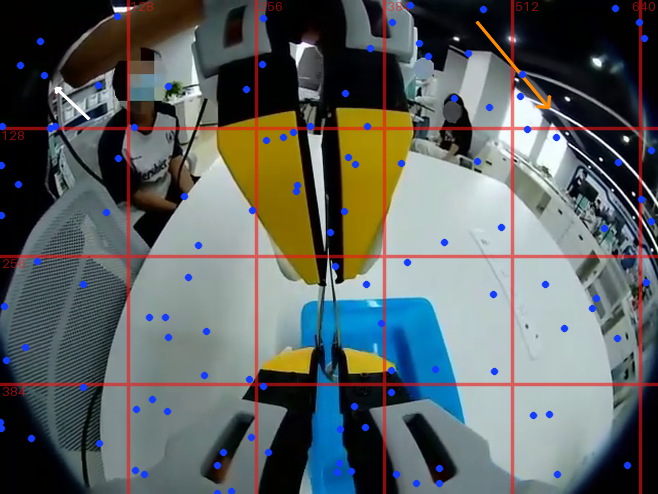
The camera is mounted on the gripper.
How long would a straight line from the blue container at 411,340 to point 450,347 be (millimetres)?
Straight line: 62 mm.
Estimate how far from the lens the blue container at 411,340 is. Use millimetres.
That's 203 mm.
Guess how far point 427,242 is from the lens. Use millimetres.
340 mm or so.
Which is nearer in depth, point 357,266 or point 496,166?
The nearer one is point 357,266.
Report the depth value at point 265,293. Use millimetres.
Maybe 232 mm.
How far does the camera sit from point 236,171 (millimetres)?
47 mm, roughly.
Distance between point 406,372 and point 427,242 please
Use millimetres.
The distance is about 223 mm.
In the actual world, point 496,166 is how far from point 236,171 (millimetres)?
About 3560 mm, straight-line.
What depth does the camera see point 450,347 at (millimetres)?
Close to 212 mm.
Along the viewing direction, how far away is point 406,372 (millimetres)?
Around 186 mm.
